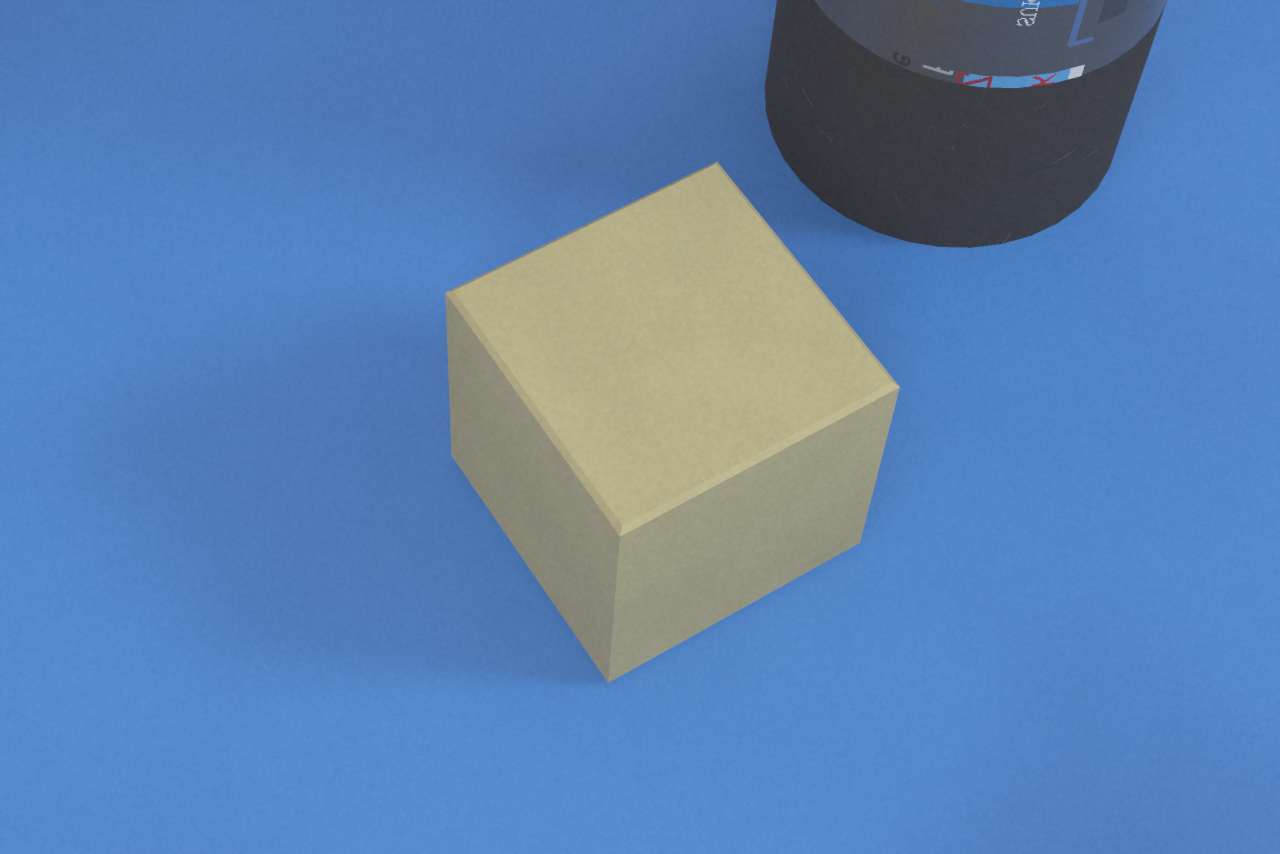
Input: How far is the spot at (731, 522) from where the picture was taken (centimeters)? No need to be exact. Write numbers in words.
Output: thirty-two centimetres
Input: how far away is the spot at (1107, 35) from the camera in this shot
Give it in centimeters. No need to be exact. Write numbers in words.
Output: thirty-five centimetres
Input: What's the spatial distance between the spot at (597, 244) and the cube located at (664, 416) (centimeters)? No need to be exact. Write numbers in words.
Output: three centimetres
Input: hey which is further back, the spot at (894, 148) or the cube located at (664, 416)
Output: the spot at (894, 148)
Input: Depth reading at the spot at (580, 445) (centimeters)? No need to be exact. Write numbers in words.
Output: thirty-one centimetres
